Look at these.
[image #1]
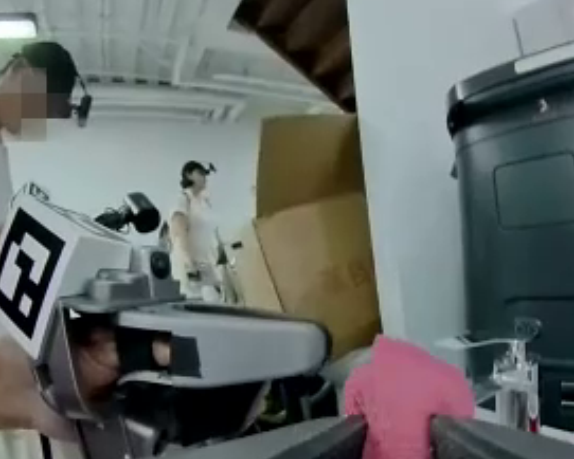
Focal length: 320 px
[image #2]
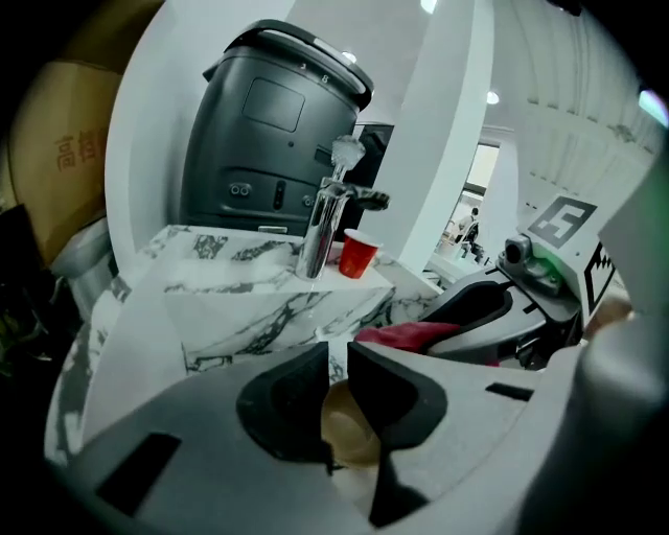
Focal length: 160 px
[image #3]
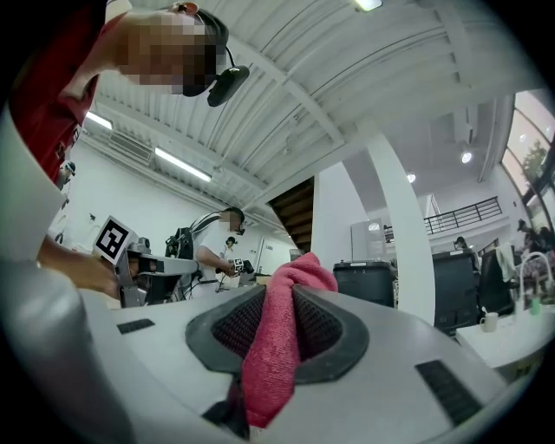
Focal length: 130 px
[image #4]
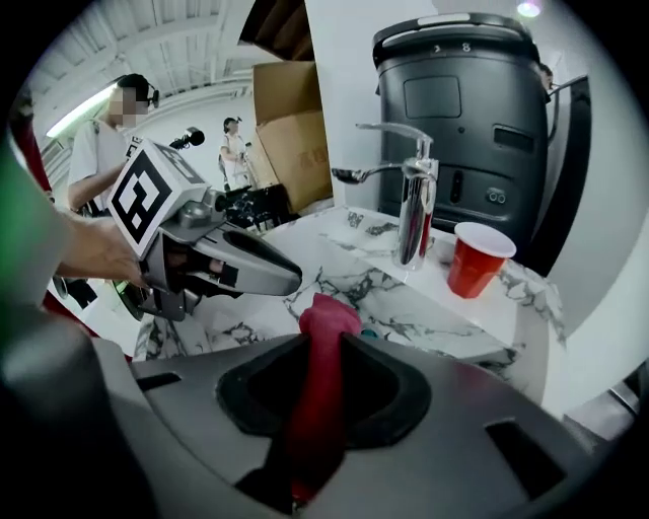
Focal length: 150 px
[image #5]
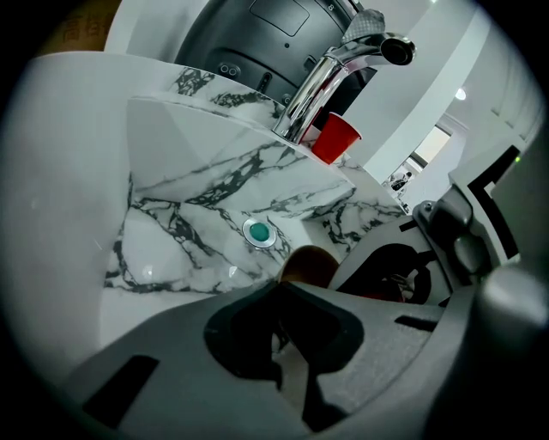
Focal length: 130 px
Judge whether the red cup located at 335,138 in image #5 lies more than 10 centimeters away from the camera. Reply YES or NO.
YES

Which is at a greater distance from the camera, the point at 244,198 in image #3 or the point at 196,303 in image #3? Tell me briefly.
The point at 244,198 in image #3 is the more distant one.

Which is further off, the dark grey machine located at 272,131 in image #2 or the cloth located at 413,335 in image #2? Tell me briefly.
That's the dark grey machine.

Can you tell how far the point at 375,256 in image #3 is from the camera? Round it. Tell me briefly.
Its depth is about 174 centimeters.

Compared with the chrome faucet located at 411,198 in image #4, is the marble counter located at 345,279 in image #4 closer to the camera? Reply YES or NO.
NO

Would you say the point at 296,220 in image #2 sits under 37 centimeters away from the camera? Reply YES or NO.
NO

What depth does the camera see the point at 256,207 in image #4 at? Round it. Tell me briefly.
Approximately 66 centimeters.

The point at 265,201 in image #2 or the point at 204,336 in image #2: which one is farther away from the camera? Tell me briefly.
It's the point at 265,201 in image #2.

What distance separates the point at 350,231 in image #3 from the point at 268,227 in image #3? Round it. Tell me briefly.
Just about 272 centimeters.

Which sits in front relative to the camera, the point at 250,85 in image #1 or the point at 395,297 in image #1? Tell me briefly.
The point at 395,297 in image #1, I think.

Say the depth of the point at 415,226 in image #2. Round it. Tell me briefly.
I'd say 43 centimeters.

